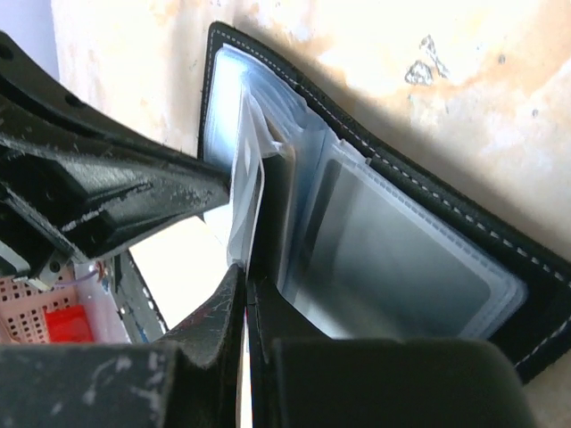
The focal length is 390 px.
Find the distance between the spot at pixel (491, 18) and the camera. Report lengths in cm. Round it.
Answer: 9 centimetres
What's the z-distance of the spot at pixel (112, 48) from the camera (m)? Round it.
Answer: 0.33 metres
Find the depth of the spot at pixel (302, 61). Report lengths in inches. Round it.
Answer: 5 inches
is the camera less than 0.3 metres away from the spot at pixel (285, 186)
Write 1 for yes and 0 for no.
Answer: 1
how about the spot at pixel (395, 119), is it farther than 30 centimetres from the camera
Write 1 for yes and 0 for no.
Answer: 0
